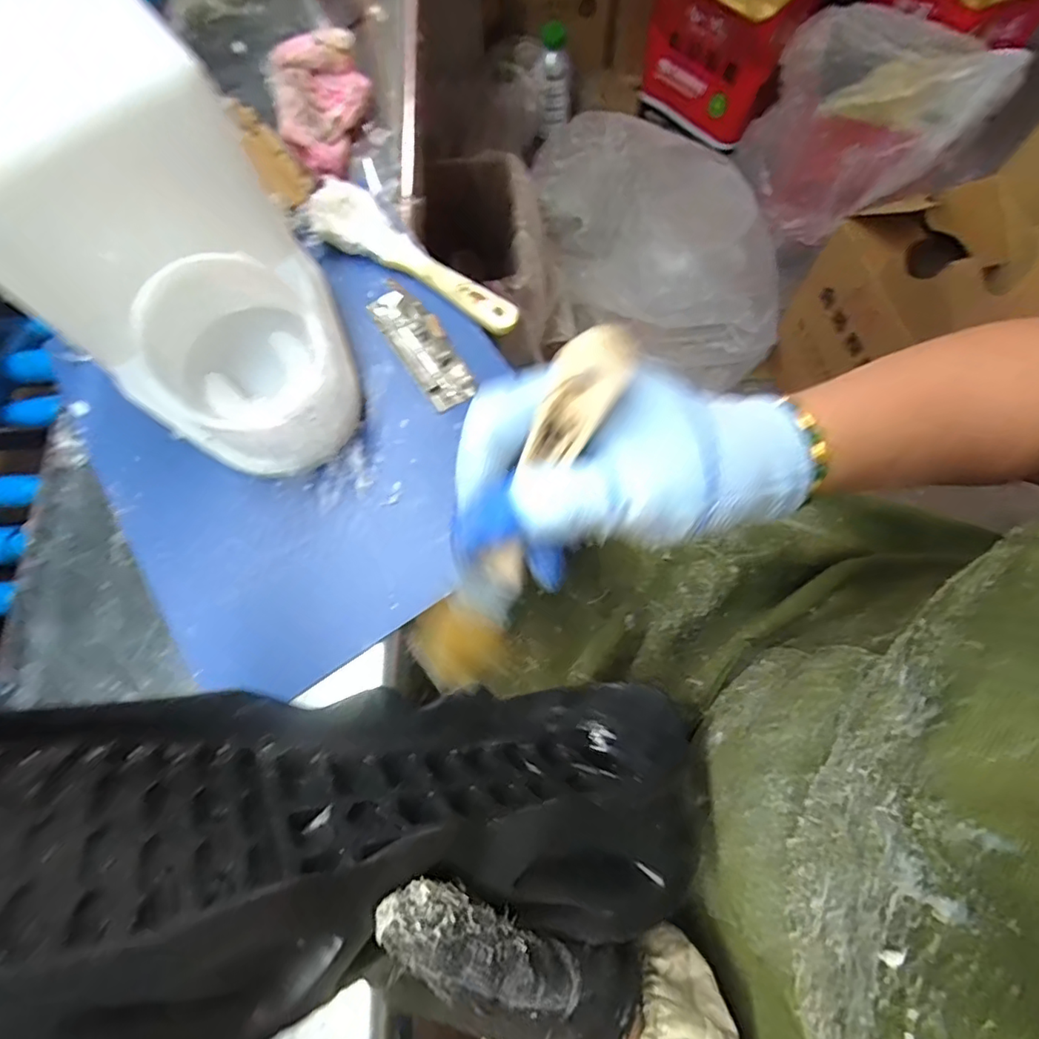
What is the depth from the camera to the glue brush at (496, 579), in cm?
21.6
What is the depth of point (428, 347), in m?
0.367
